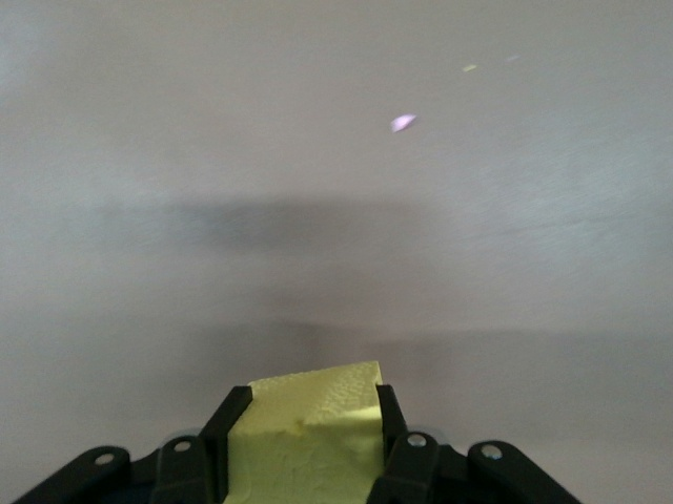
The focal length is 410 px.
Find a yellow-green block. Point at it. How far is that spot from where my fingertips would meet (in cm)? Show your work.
Where the fingertips would meet: at (312, 401), depth ≈ 16.4 cm
Yellow-green block: at (307, 438), depth ≈ 12.5 cm
Ahead = object depth - fingertip depth = 12.5 - 16.4 = -3.9 cm
Right of the fingertips ≈ 0.1 cm
Down from the fingertips ≈ -0.3 cm
Total distance = √(ahead² + right² + down²) = √((-3.9)² + 0.1² + (-0.3)²) = 3.9 cm
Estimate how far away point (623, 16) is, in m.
0.206
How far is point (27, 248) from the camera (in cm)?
27.5
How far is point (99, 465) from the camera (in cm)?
10.2
